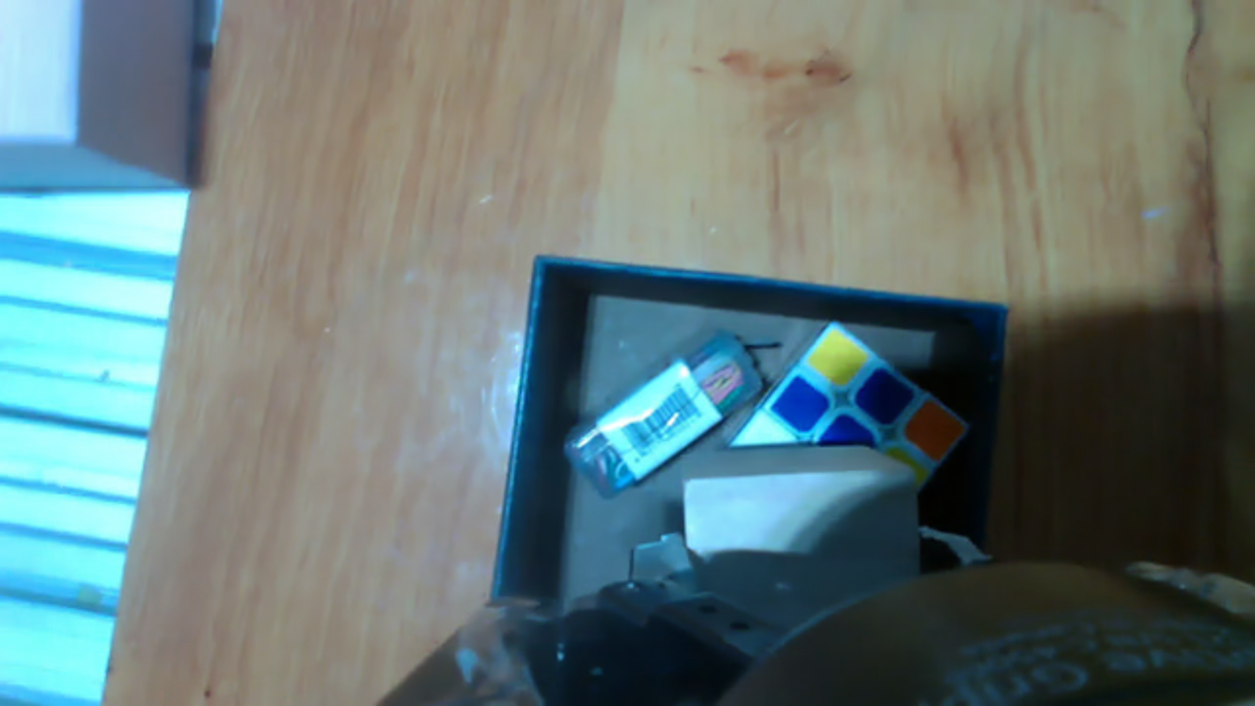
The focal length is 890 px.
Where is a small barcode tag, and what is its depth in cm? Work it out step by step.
Pixel: (659, 420)
Endpoints: (618, 451), (701, 389)
Size in the image = sqrt((701 - 618)^2 + (451 - 389)^2) = 104 px
Actual size: about 3.4 cm
Depth = focal length * actual size / size in the image = 890 * 3.4 / 104 = 29.1 cm
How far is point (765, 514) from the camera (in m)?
0.195
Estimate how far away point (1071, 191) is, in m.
0.343
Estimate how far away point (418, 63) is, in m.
0.360
